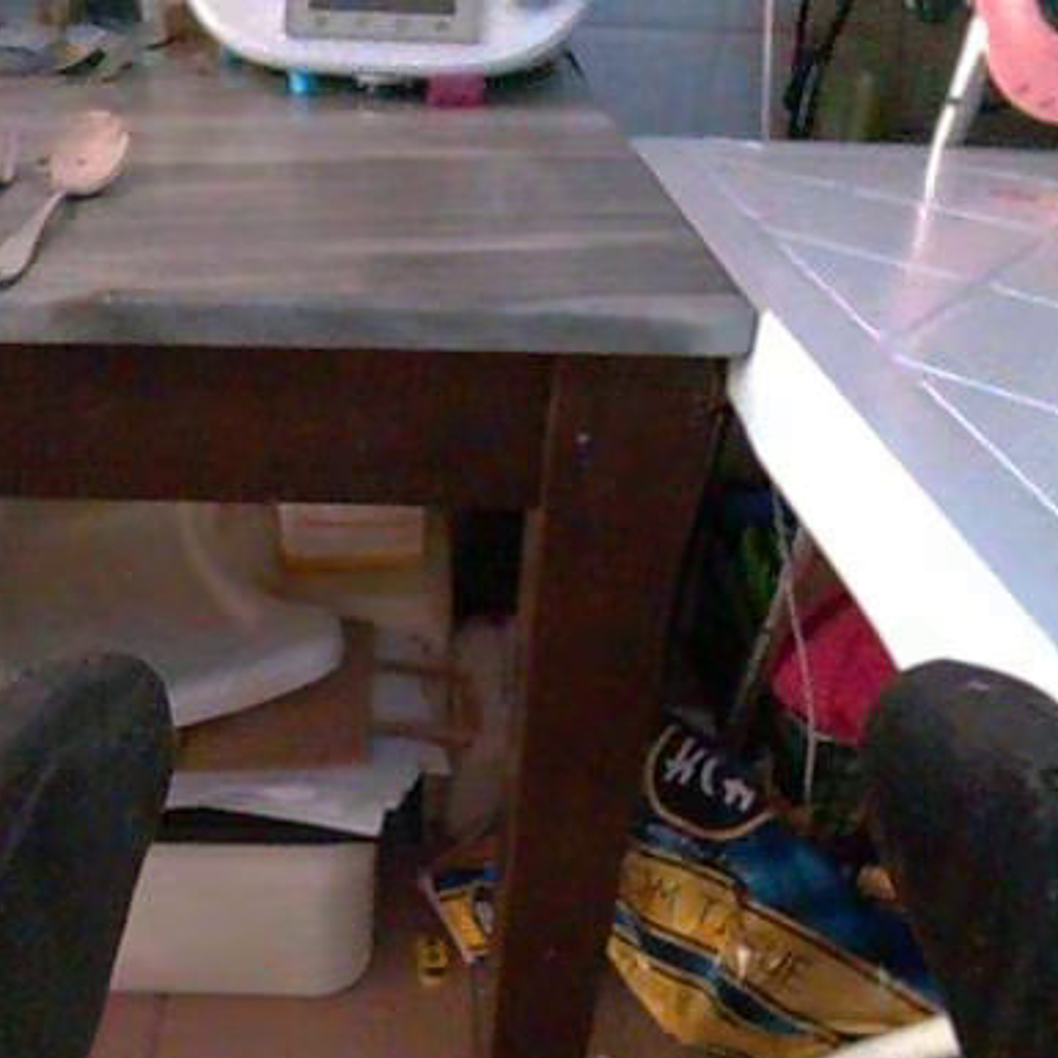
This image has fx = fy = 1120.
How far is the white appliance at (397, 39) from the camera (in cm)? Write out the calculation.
Real span ≈ 21.9 cm
Edges: (218, 39), (564, 39)
Span in pixels = 564 − 218 = 346 px
Depth = focal length × real span / span in pixels = 1120 × 21.9 / 346 = 70.9 cm
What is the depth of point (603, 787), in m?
0.551
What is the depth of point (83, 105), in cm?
66.6
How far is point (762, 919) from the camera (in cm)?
81.9
